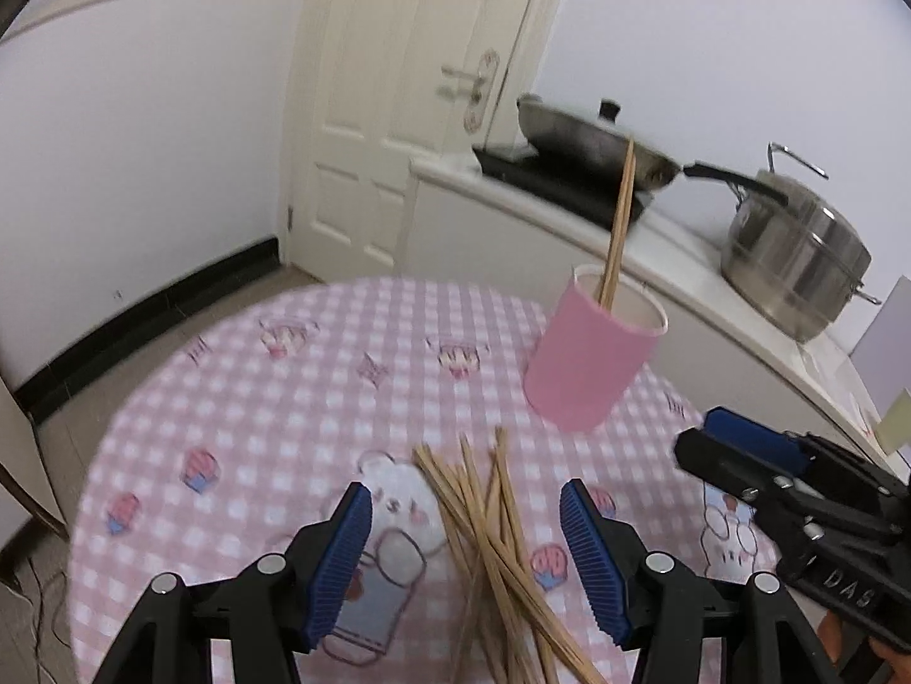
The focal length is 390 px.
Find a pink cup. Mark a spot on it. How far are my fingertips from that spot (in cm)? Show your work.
Where the fingertips would meet: pixel (466, 491), depth ≈ 13.1 cm
Pink cup: pixel (591, 351), depth ≈ 25.8 cm
Forward = object depth − fingertip depth = 25.8 − 13.1 = 12.7 cm
Right of the fingertips ≈ 8.5 cm
Down from the fingertips ≈ -6.1 cm
Total distance = √(forward² + right² + down²) = √(12.7² + 8.5² + (-6.1)²) = 16.5 cm
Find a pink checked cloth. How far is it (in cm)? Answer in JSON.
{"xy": [314, 391], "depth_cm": 27.3}
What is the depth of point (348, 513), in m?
0.10
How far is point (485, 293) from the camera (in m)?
0.42
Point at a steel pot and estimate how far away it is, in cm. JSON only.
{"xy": [770, 252], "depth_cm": 46.5}
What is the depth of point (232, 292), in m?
1.38
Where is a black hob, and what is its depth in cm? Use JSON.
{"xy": [563, 183], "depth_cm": 51.5}
